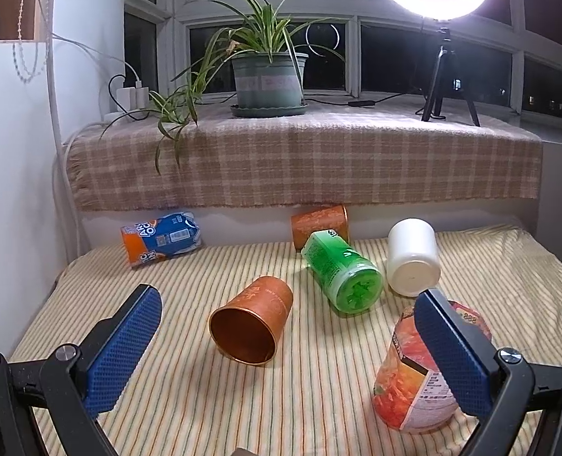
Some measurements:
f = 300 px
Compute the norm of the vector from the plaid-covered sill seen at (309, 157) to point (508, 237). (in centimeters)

39.8 cm

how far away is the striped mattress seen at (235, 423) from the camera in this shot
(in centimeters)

22.2 cm

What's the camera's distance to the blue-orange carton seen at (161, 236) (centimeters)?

42.6 cm

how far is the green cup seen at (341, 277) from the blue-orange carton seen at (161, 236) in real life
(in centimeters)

26.6 cm

